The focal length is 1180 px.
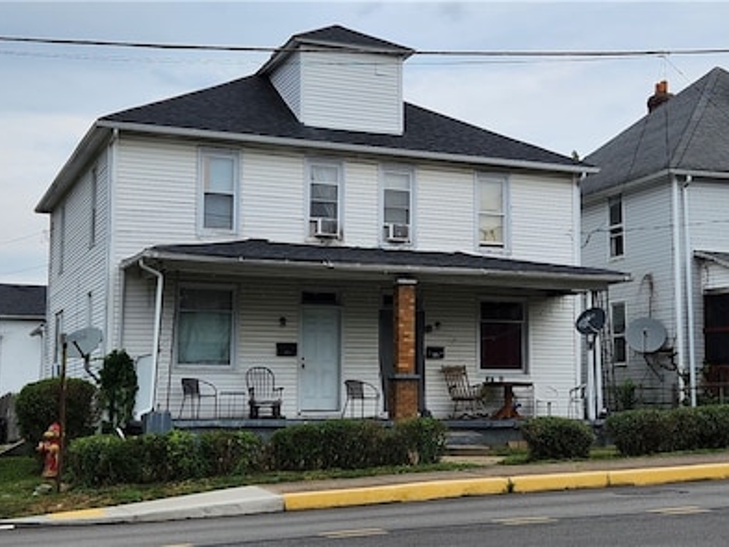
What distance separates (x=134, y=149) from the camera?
21.6 metres

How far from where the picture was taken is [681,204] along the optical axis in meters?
27.8

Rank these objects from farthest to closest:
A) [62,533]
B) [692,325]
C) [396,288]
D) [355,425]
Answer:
[692,325] → [396,288] → [355,425] → [62,533]

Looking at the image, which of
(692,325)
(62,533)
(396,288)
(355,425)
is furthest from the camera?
(692,325)

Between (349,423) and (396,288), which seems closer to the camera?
(349,423)

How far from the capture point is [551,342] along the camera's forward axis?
24.4 m

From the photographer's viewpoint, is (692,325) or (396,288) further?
(692,325)

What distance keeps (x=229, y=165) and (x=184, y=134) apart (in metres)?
1.10

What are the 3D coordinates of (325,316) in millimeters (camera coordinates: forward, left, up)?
(22809, 747, -822)

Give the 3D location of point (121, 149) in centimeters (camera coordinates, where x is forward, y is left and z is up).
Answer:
(2150, 436, 223)

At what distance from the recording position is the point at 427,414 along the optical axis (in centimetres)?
2192

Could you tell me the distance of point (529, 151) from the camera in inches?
977

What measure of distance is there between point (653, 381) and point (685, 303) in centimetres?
234

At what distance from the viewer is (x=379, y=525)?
11.7 metres

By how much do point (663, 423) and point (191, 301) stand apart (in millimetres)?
8882

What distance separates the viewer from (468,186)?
2406cm

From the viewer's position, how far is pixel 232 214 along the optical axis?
73.1 ft

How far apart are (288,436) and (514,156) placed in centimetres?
992

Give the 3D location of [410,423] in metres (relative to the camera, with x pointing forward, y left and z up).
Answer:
(17.16, -0.68, -2.19)

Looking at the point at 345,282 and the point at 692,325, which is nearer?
the point at 345,282

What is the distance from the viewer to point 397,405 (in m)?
20.7

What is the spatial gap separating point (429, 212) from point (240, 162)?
3.96m

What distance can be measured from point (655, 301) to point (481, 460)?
462 inches
